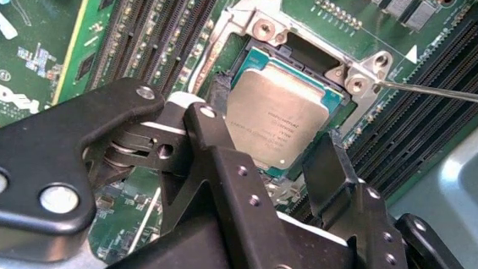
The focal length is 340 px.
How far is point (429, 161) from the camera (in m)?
0.170
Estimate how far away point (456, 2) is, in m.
0.129
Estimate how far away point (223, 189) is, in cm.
7.6
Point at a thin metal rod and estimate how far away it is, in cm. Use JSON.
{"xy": [451, 95], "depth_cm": 11.0}
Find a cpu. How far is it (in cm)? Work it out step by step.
Location: (277, 116)
Opposite edges: (230, 92), (314, 138)
Apparent size = √((314 − 230)² + (138 − 92)²) = 96 px
Actual size ≈ 4.4 cm
Depth = focal length × actual size / apparent size = 340 × 4.4 / 96 = 15.6 cm
